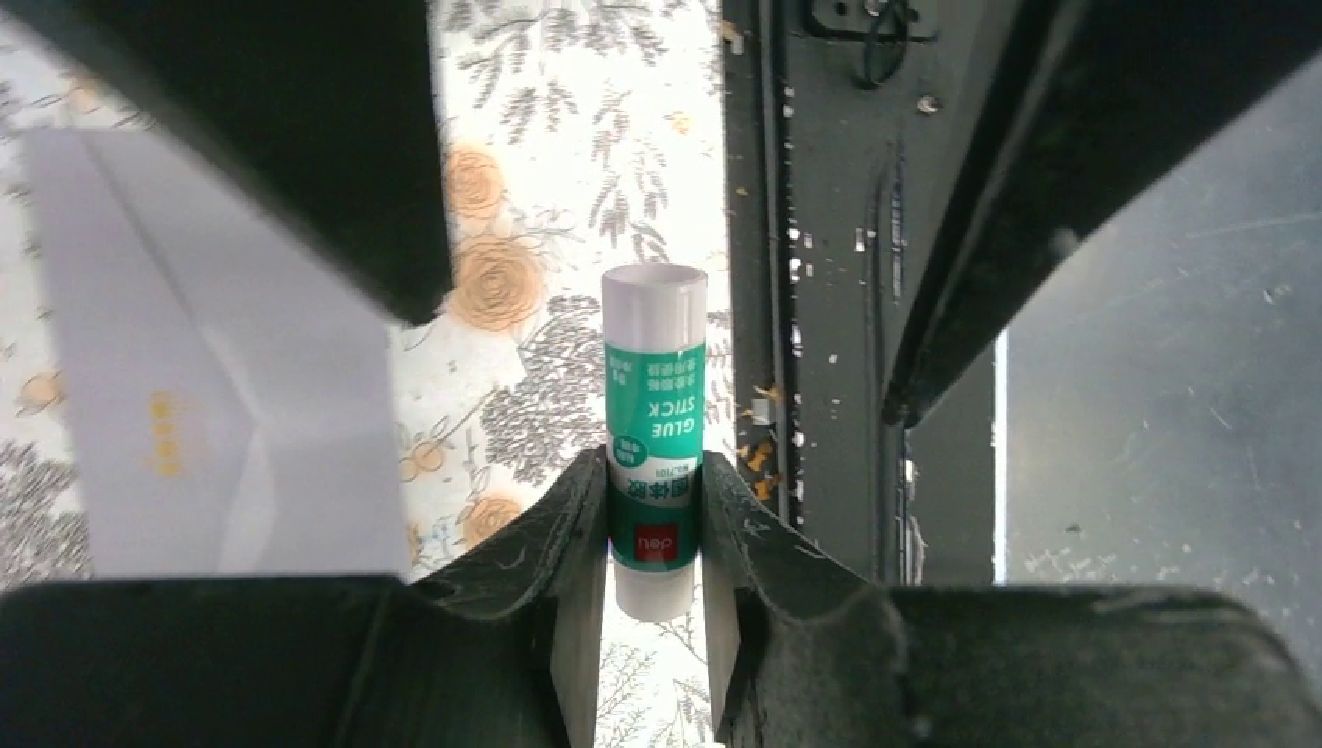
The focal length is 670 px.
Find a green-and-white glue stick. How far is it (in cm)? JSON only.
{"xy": [655, 409], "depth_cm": 12.2}
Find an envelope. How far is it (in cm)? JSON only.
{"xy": [203, 359], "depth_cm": 25.2}
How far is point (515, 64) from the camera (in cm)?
27.8
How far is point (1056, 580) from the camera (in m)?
0.390
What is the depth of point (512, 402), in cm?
29.0
